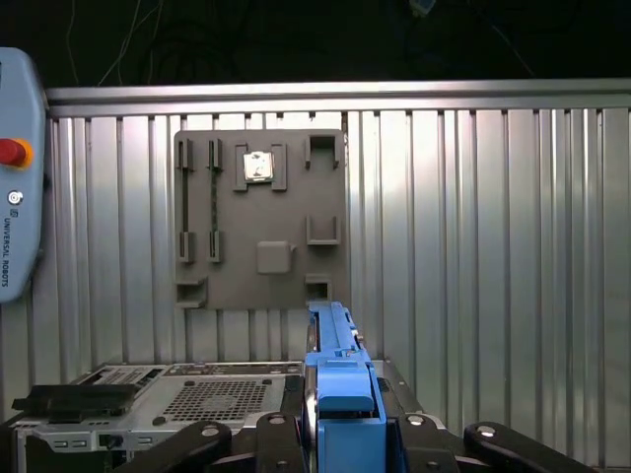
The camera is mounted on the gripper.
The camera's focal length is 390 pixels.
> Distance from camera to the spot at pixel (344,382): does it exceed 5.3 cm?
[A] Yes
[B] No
A
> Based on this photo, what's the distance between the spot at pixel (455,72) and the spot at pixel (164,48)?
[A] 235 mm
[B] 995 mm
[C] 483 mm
B
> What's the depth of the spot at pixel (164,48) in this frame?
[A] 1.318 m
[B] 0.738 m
A
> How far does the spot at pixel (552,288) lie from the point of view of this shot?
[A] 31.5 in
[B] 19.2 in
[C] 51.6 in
B
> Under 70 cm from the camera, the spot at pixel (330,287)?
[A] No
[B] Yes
B
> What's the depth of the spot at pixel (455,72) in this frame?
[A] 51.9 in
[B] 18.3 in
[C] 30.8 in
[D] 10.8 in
A
